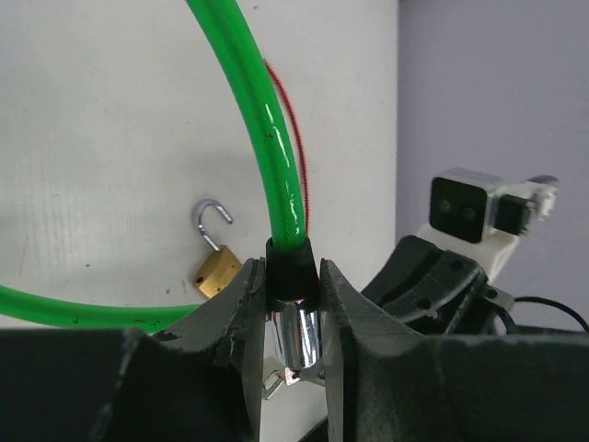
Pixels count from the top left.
1. What is the direct line distance between the spot at pixel column 16, row 184 and the chrome cylinder at column 296, row 336? Reply in plain English.
Straight line: 193 millimetres.
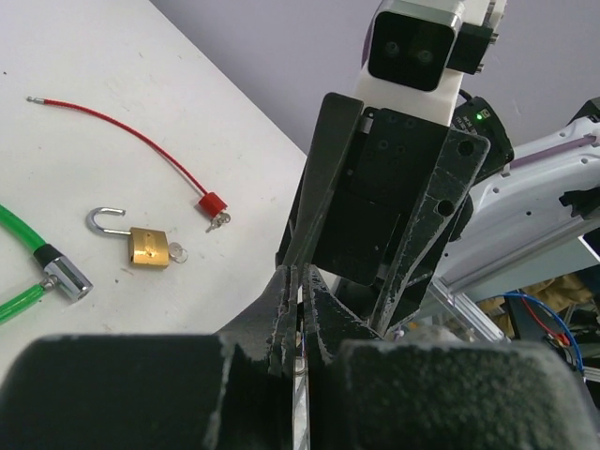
2. What is the direct line distance between the padlock at column 150, row 248 and the spot at pixel column 278, row 324? Reply in plain English.
Straight line: 361 millimetres.
